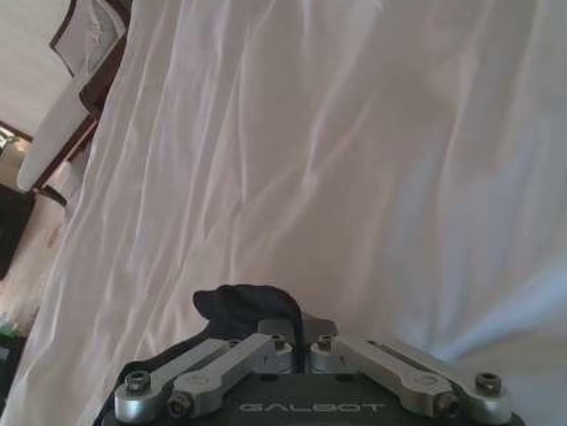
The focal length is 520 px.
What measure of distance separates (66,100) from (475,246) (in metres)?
3.539

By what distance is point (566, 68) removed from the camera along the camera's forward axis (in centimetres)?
26.6

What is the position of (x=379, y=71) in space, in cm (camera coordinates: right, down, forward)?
(6.9, -10.2, 37.9)

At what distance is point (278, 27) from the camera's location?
1.797ft

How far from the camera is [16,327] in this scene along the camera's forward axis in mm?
3273

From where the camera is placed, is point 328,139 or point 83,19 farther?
point 83,19

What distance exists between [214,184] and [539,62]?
1.012 feet

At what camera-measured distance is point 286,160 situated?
1.383 ft

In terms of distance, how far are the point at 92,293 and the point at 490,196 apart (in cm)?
50.8

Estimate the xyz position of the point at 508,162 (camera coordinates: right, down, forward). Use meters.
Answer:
(0.114, -0.026, 0.265)

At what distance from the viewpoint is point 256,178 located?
0.441m

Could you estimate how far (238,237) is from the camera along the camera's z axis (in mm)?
413

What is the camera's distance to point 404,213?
0.299 m

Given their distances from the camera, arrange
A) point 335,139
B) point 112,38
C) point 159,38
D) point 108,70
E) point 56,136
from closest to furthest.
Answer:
1. point 335,139
2. point 159,38
3. point 108,70
4. point 112,38
5. point 56,136

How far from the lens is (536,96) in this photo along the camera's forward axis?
0.271 metres

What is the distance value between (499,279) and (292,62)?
31.7 centimetres

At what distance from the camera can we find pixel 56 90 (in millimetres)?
3793

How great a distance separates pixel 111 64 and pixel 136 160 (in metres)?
1.027

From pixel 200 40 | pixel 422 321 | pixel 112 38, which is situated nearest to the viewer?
pixel 422 321

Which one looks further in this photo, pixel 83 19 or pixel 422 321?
pixel 83 19

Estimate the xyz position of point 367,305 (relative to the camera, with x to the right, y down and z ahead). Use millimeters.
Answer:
(46, 50, 285)

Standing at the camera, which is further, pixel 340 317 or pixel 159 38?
pixel 159 38

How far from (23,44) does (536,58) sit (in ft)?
12.837
